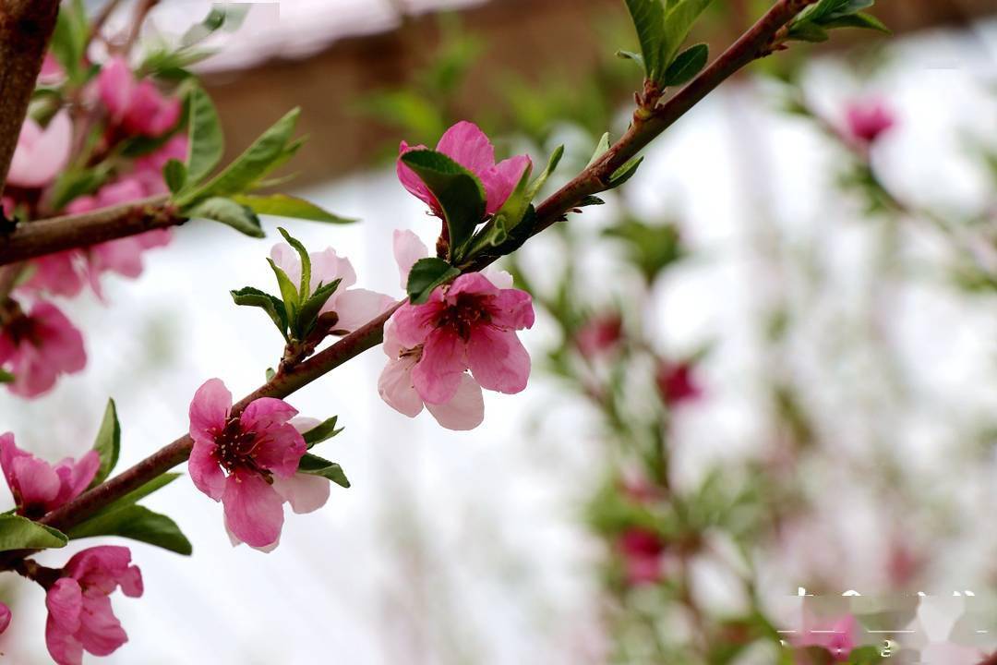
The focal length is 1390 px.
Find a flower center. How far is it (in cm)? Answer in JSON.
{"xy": [237, 449], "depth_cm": 27.7}
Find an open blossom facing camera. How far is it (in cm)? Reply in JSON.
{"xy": [249, 463], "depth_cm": 28.0}
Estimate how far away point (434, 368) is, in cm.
27.7
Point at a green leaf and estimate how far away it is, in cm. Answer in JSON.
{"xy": [290, 208], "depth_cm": 32.6}
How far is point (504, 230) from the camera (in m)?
0.255
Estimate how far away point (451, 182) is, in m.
0.256
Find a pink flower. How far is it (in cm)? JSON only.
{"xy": [466, 336], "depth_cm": 28.2}
